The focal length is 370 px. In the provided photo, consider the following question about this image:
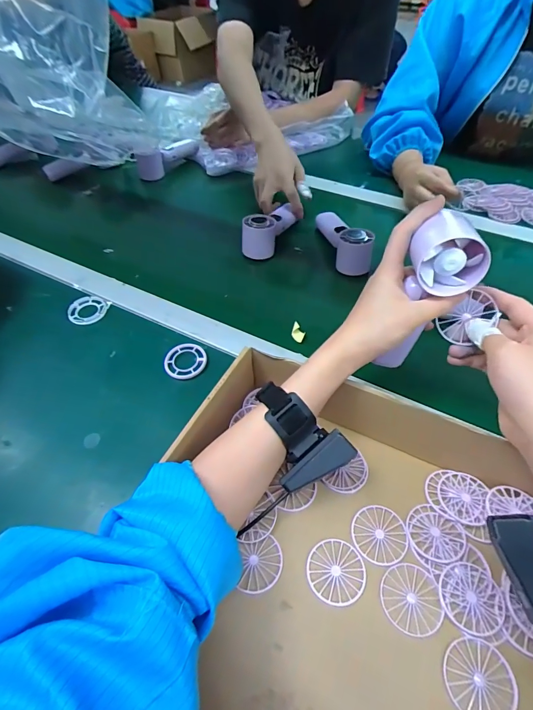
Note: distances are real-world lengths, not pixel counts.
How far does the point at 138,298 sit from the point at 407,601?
49.9 centimetres

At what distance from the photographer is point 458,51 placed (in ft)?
2.357

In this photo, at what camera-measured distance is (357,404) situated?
0.427m

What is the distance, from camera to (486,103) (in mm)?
754

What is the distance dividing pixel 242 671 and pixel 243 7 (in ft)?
4.032

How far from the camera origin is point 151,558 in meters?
0.221

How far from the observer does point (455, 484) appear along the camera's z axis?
14.43 inches

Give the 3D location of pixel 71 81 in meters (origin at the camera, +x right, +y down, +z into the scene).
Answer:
(-0.141, -0.198, 0.267)

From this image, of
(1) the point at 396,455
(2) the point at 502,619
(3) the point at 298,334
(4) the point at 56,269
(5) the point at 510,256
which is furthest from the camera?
(5) the point at 510,256

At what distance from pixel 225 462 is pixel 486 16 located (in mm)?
919

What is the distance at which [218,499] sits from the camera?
0.297m

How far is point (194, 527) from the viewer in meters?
0.247

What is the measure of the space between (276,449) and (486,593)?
0.212m

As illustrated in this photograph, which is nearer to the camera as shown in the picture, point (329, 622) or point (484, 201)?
point (329, 622)

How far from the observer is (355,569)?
325mm

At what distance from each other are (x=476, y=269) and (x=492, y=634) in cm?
29.3

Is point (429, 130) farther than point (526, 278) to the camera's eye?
No

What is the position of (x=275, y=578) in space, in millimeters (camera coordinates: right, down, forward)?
(8, 194, 320)

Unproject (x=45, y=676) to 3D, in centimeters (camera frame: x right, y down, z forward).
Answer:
(-10.4, 15.2, 17.4)

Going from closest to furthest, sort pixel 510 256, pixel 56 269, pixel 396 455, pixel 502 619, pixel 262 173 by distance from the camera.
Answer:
1. pixel 502 619
2. pixel 396 455
3. pixel 56 269
4. pixel 262 173
5. pixel 510 256

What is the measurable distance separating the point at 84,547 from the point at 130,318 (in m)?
0.376

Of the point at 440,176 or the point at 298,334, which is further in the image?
the point at 440,176

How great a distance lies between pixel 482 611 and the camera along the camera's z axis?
30.1 cm
